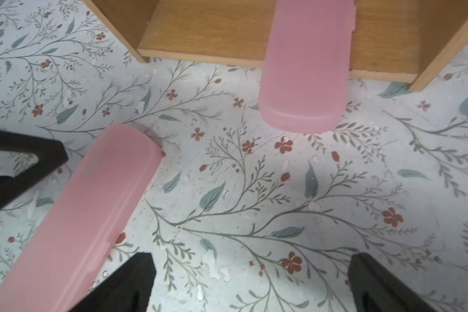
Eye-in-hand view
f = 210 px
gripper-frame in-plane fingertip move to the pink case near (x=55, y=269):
left by 181 millimeters, down by 95 millimeters
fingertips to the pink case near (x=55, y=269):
214 millimeters
